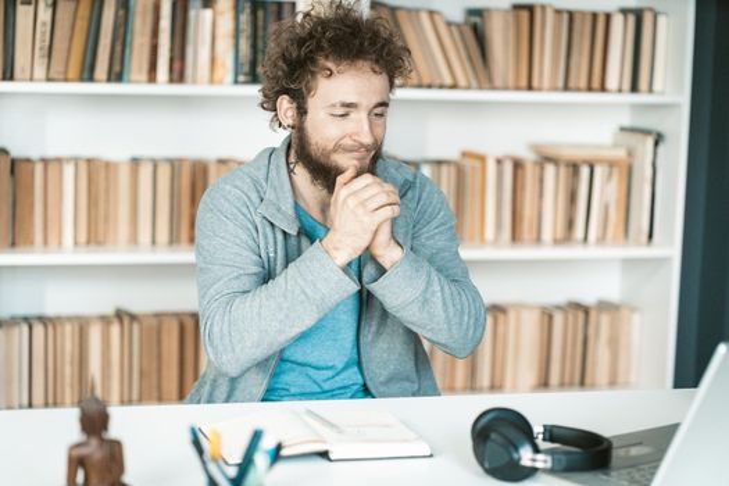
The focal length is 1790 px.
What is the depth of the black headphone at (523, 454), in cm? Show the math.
Opposite edges: (470, 429), (608, 467)
Real span across the line of sight ≈ 20.6 cm
Apparent span = √((608 − 470)² + (467 − 429)²) = 143 px
Depth = focal length × real span ÷ apparent span = 1790 × 20.6 ÷ 143 = 257.9 cm
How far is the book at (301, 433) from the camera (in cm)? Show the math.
Opposite edges: (205, 439), (412, 430)
Real span across the line of sight ≈ 31.7 cm
Apparent span = √((412 − 205)² + (439 − 430)²) = 207 px
Depth = focal length × real span ÷ apparent span = 1790 × 31.7 ÷ 207 = 274.1 cm
